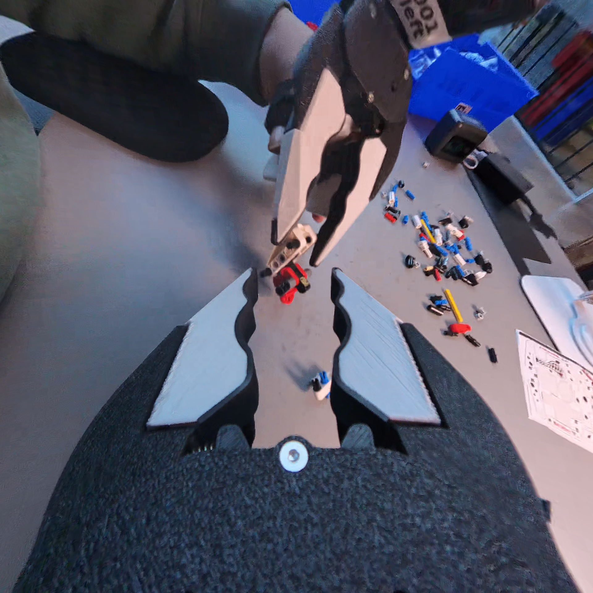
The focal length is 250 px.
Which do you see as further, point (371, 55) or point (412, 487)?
point (371, 55)

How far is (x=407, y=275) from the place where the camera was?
0.285m

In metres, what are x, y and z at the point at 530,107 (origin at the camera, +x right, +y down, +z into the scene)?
(3.373, -2.728, 3.587)

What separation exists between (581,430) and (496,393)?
0.115 metres

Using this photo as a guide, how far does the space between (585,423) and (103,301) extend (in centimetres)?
47.8

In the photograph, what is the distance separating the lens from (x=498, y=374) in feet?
0.868

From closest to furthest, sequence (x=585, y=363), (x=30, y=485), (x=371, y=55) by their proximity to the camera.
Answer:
1. (x=30, y=485)
2. (x=371, y=55)
3. (x=585, y=363)

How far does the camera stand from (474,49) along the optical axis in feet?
1.929

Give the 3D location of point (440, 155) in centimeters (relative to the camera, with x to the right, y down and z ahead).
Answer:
(25.9, -25.3, 44.7)

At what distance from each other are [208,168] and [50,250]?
0.149 meters

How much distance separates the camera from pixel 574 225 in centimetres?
254.2

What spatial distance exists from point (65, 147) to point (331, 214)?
0.226 metres

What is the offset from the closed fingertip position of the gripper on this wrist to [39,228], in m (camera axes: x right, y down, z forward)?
(-0.178, -0.032, 0.019)

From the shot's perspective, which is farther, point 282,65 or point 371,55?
point 282,65

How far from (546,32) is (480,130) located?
18.523 ft

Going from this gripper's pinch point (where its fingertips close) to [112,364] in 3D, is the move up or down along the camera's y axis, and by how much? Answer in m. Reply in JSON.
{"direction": "down", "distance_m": 0.056}

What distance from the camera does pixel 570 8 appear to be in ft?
10.555

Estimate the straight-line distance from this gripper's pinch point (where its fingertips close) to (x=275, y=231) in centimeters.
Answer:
2.9

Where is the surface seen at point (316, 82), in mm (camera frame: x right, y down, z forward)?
(11, -122, 142)

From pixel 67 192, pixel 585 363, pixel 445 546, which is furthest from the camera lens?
pixel 585 363

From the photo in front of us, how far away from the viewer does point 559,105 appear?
3.336m

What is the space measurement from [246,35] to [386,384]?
26.9cm

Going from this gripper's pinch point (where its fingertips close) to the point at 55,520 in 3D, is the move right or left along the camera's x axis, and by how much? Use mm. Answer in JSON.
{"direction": "left", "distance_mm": 45}

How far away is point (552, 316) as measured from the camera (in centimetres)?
34.5

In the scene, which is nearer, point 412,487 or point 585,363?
point 412,487

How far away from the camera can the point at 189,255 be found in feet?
0.661

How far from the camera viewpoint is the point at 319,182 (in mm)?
208
